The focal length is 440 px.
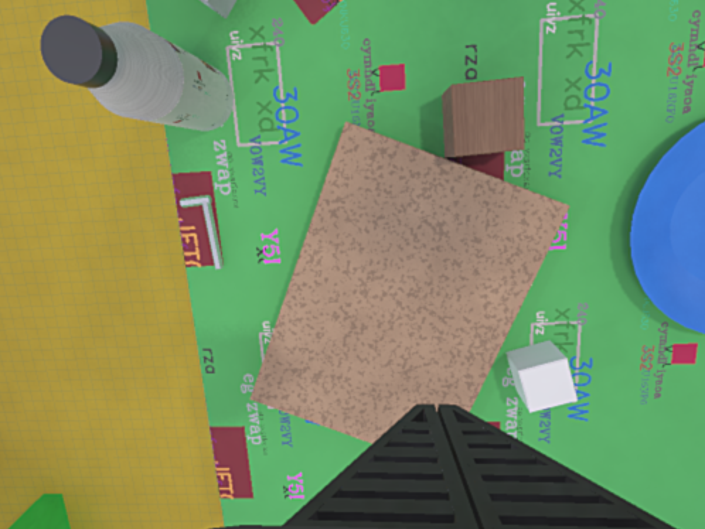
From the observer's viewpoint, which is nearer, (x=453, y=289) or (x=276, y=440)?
(x=453, y=289)

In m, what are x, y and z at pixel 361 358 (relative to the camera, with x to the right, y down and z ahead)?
(0.008, 0.082, 0.383)

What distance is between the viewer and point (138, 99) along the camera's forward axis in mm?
244

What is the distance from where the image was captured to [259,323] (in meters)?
0.403

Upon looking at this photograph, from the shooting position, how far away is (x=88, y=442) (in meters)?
1.429

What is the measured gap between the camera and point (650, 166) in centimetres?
35.3

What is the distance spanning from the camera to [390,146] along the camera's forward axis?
341mm

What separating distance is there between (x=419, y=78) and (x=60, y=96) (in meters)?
1.227

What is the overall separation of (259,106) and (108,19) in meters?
1.078

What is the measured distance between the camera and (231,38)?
1.146 feet

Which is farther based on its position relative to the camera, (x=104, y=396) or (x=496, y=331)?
(x=104, y=396)

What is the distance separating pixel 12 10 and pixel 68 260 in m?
0.671

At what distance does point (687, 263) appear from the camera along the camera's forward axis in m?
0.364

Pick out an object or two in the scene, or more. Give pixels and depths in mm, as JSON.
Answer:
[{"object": "bottle", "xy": [138, 72], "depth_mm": 233}, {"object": "hex key", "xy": [210, 224], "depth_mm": 378}, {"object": "box", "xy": [401, 286], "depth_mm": 366}, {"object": "block", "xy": [483, 116], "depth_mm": 306}]

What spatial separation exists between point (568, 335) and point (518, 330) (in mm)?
43

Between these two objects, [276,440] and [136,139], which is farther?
[136,139]

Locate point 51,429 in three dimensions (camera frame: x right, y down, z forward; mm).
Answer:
(-979, 537, 1426)

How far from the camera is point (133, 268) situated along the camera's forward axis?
128.4 cm
